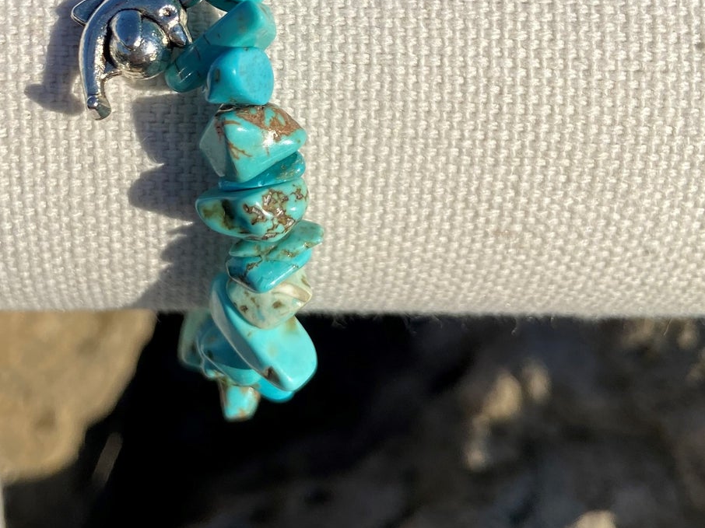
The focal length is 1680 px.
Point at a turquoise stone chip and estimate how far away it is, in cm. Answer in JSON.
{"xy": [265, 344], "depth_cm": 15.9}
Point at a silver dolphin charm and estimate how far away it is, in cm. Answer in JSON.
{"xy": [128, 37], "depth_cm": 14.8}
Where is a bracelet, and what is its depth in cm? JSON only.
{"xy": [222, 58], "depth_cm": 15.0}
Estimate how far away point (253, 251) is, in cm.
15.5
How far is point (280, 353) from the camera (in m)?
0.159
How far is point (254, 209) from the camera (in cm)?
15.1
